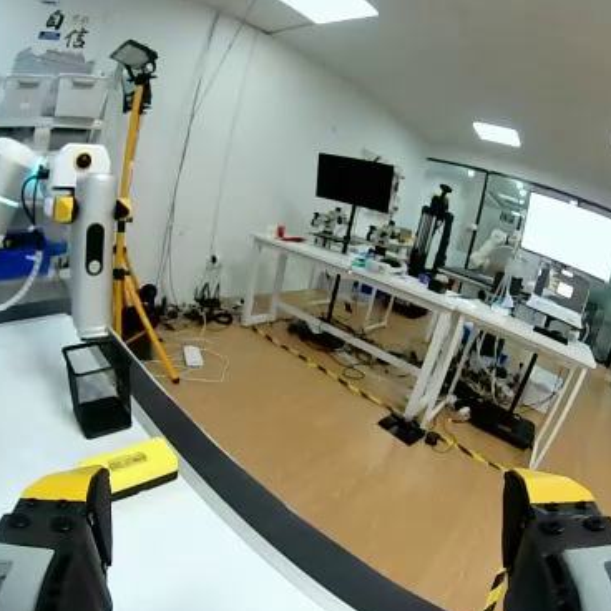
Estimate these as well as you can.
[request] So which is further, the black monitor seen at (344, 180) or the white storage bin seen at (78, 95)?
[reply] The black monitor.
